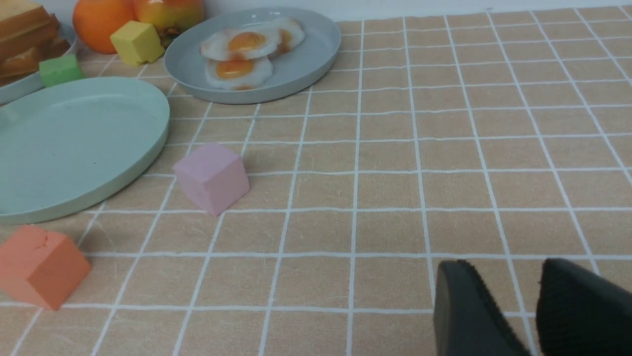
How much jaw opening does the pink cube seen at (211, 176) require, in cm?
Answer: Approximately 5.0cm.
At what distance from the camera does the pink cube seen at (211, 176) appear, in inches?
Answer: Approximately 12.0in.
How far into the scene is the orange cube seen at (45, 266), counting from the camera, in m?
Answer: Approximately 0.266m.
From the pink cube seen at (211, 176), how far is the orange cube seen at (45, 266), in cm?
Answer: Approximately 11.1cm.
